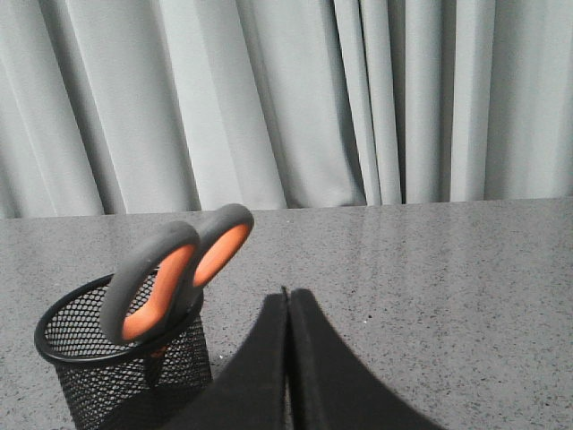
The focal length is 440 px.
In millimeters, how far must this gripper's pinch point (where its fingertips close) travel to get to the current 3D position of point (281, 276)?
331

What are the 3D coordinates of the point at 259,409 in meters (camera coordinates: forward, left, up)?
(0.065, 0.005, -0.030)

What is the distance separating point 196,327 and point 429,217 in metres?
0.377

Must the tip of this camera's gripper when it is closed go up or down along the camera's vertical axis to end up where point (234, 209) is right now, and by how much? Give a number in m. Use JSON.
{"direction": "up", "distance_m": 0.030}

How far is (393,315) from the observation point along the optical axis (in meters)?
0.368

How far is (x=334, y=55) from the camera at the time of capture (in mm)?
564

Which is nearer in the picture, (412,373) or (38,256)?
(412,373)

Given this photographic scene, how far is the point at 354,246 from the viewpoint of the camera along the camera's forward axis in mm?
488

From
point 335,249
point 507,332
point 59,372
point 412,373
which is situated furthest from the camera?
point 335,249

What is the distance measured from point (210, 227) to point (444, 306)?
0.843ft

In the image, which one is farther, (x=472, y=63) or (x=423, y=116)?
(x=423, y=116)

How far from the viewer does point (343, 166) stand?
622 millimetres

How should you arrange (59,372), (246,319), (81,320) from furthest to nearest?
(246,319) → (81,320) → (59,372)

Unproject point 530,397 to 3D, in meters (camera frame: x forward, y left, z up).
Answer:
(0.277, -0.151, -0.120)

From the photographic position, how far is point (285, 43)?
1.876 feet

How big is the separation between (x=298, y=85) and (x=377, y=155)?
0.466 feet

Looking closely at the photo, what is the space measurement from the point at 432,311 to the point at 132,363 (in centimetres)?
24.9

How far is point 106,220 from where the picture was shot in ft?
2.079

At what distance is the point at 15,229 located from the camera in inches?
24.89

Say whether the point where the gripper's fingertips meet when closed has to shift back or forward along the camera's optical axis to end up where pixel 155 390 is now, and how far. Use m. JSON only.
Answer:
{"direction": "forward", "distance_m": 0.104}

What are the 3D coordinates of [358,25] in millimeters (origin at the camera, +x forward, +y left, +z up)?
(542, -84, 221)

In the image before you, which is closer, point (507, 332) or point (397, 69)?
point (507, 332)

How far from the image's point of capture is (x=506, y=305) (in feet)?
1.204

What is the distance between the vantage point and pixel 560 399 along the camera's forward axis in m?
0.273

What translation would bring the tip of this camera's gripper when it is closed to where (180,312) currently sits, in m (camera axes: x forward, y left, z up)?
(0.106, 0.056, -0.022)

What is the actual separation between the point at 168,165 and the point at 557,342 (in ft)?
1.695

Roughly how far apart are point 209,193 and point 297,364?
1.891ft
